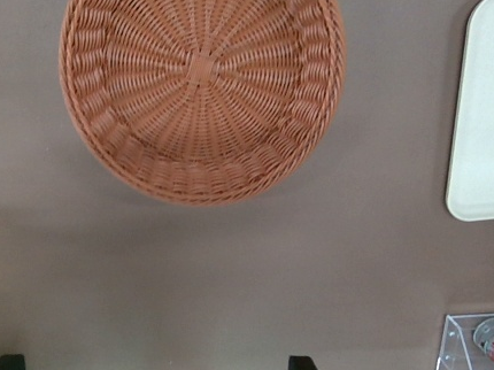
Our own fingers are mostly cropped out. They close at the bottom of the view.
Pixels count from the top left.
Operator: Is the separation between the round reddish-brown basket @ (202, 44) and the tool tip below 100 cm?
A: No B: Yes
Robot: B
